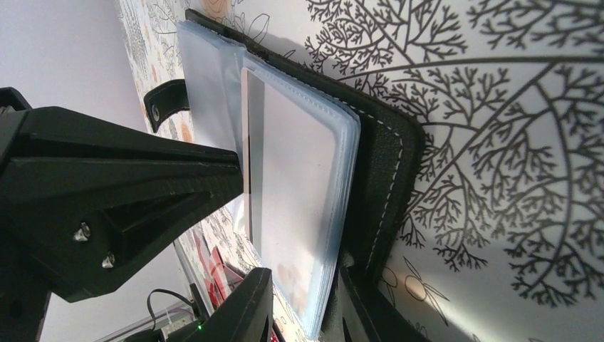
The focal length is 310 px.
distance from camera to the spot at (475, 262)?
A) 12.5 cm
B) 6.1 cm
B) 6.1 cm
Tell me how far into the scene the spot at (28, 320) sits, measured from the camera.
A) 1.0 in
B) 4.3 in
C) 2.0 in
B) 4.3 in
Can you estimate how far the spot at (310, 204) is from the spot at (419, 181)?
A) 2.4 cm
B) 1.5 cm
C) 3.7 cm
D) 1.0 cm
C) 3.7 cm
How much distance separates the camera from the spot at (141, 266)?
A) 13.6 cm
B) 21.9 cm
A) 13.6 cm
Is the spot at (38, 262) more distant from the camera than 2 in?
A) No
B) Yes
B) Yes
